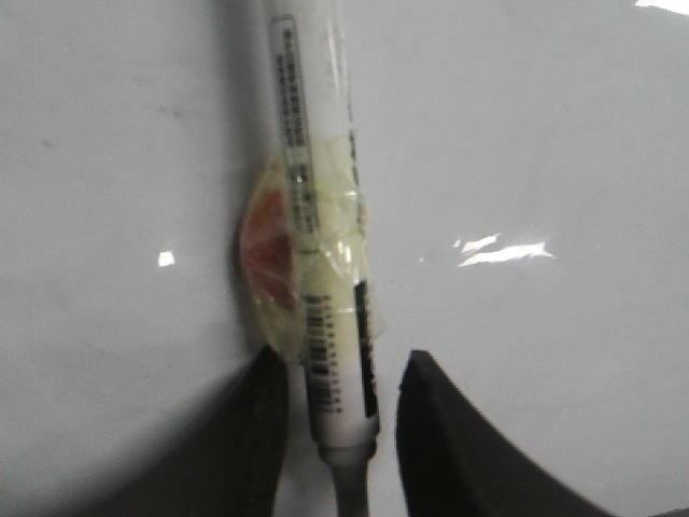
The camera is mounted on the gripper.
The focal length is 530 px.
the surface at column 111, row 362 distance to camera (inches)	4.3
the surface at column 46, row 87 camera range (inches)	4.1
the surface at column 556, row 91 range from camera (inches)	5.9
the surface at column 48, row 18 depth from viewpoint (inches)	4.1
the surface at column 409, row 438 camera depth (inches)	4.0
